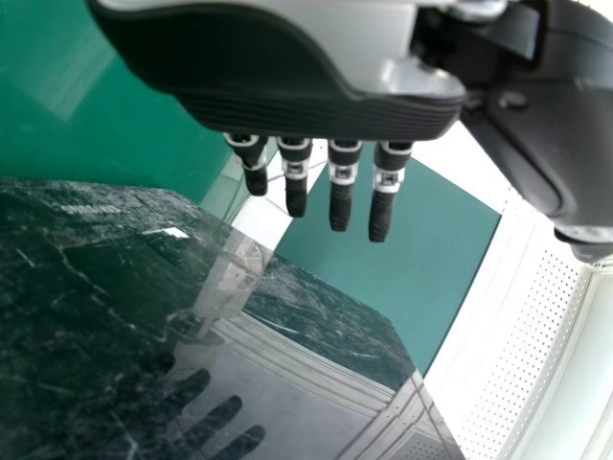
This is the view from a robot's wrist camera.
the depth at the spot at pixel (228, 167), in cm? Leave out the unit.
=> 61.6
